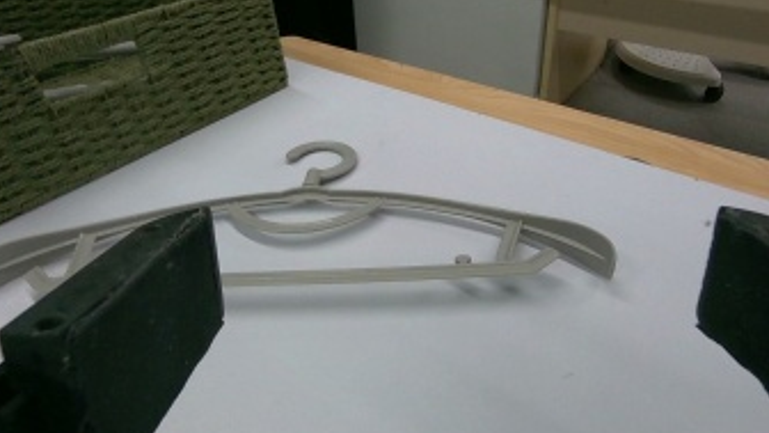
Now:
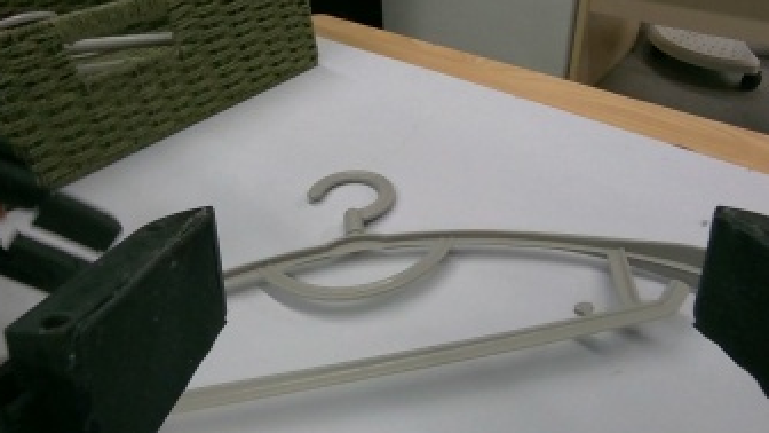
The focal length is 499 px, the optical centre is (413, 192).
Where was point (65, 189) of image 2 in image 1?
[34, 211]
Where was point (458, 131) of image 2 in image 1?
[423, 148]
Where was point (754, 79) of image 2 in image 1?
[717, 91]
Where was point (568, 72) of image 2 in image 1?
[539, 86]
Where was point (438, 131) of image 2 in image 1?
[403, 149]
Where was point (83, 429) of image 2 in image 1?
on the gripper
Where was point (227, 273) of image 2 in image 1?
hidden
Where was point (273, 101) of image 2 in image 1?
[243, 123]
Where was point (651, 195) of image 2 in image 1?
[604, 205]
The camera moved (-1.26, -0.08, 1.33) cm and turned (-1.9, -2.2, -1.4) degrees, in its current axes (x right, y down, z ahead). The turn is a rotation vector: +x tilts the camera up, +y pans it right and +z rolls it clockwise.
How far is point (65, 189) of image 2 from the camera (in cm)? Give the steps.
In image 1: (34, 211)
Lens distortion: small
Corrected for the turn = (34, 211) rotated by (1.9, 2.2, 1.4) degrees = (63, 185)
Parallax in y = 185 - 189 = -4 px, too small to triangulate
Depth ≈ 39.4 cm
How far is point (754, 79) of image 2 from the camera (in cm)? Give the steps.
In image 1: (717, 91)
Lens distortion: small
Corrected for the turn = (717, 91) rotated by (1.9, 2.2, 1.4) degrees = (749, 79)
Parallax in x = 749 - 754 = -5 px, too small to triangulate
Depth ≈ 161.1 cm
